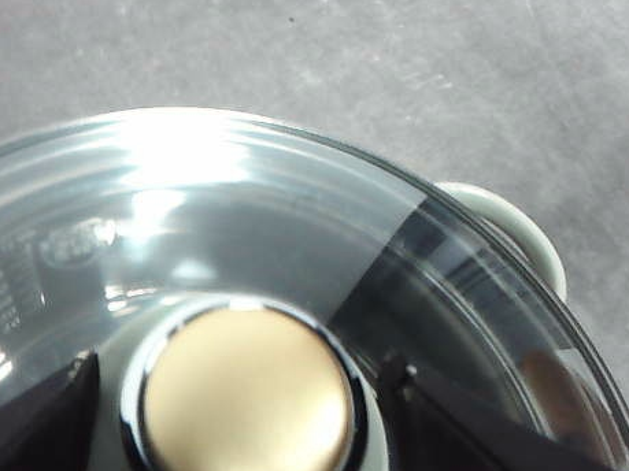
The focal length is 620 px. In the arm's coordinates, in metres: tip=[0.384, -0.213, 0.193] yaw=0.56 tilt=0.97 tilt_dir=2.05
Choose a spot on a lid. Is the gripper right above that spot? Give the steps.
Lid: at (21, 259)
Going straight down, the gripper lands at: (240, 372)
Gap right in the image ≈ -0.066 m
Gap up in the image ≈ 0.060 m
Image right, in the arm's axes = (cos(yaw), sin(yaw)) = (cos(0.56), sin(0.56)) = (0.847, 0.531)
Image up, in the arm's axes = (-sin(yaw), cos(yaw)) = (-0.531, 0.847)
Move = gap right * image right + gap up * image up = -0.066 * (0.847, 0.531) + 0.060 * (-0.531, 0.847) = (-0.088, 0.016) m
Goal = tip + move = (0.384, -0.213) + (-0.088, 0.016) = (0.296, -0.197) m
Distance to move = sqrt((-0.088)^2 + 0.016^2) = 0.089 m
Lined up (within 0.02 m)? 0.089 >= 0.02, so no
